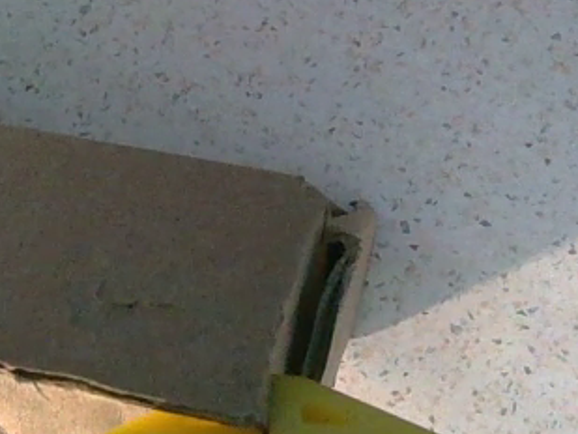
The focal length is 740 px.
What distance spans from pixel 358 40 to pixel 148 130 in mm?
89

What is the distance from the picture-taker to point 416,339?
0.889 feet

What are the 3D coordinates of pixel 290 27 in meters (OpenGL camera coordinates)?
(0.001, 0.073, -0.277)

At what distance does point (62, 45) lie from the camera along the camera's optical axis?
29.1 centimetres

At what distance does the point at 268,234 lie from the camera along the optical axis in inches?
4.20

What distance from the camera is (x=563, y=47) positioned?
262 millimetres

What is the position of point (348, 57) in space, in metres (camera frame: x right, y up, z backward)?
(0.022, 0.061, -0.273)

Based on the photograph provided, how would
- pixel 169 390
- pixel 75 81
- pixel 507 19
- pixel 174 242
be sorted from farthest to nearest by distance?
1. pixel 75 81
2. pixel 507 19
3. pixel 174 242
4. pixel 169 390

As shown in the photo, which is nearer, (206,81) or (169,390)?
(169,390)

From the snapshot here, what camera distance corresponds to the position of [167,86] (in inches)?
11.18

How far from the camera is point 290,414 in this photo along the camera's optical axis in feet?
0.269

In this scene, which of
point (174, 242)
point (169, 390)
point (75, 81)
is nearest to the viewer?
point (169, 390)

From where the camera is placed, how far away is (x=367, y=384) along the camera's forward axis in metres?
0.273

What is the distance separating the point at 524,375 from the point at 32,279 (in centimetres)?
20.6

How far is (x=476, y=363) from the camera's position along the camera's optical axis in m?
0.268

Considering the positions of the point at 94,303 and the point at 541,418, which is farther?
the point at 541,418

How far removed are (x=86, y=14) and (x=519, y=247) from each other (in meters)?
0.190

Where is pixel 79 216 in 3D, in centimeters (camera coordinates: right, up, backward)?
(-3.2, 0.0, -11.2)

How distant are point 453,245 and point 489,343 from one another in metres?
0.036

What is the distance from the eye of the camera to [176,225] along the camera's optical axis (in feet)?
0.358

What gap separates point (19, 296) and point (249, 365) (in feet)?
0.118

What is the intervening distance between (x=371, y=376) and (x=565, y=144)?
0.356 feet

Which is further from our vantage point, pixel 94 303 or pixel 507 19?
pixel 507 19
